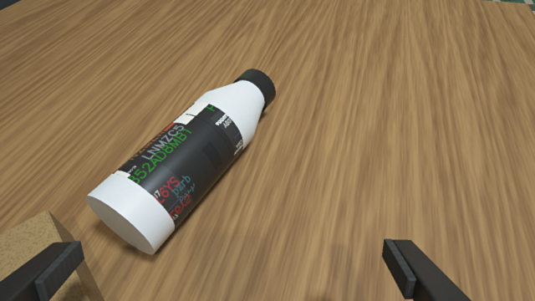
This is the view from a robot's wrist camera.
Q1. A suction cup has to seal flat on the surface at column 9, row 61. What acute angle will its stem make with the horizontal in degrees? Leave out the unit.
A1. 90

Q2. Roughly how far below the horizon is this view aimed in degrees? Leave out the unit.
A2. 46

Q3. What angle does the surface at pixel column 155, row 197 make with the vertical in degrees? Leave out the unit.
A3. 45

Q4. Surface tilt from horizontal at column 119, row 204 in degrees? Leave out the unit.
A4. 19

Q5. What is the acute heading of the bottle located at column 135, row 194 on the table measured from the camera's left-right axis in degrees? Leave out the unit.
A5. 60

